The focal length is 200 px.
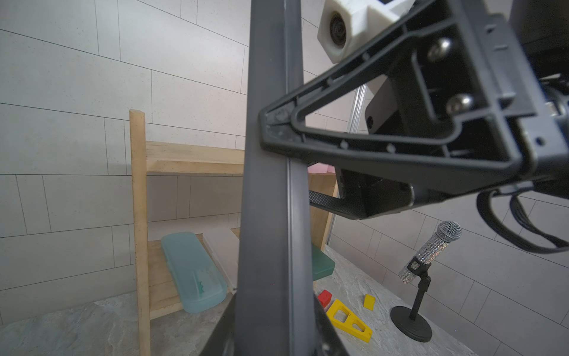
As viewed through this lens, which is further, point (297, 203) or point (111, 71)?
point (111, 71)

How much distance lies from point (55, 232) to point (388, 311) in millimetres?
935

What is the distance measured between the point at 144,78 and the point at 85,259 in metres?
0.444

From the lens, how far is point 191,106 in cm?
53.2

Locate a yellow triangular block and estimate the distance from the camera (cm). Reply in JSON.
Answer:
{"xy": [348, 316], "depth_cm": 58.6}

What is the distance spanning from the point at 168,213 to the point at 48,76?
1.195 feet

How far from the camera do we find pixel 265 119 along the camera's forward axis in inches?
3.03

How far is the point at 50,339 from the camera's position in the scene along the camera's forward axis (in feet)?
1.386

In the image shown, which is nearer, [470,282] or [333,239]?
[470,282]

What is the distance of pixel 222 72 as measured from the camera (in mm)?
546

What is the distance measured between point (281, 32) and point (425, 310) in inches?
37.62

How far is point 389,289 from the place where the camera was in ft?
2.653

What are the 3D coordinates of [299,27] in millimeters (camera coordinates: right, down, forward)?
(11, -71, 94)

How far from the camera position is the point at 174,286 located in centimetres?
34.4

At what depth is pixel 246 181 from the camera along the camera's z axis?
3.08 inches

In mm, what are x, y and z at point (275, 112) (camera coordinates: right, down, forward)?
(0, -27, 78)

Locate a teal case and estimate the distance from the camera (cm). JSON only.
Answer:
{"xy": [191, 271], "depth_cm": 35.7}

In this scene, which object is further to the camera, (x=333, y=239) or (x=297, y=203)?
(x=333, y=239)

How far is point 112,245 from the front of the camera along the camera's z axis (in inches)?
20.71
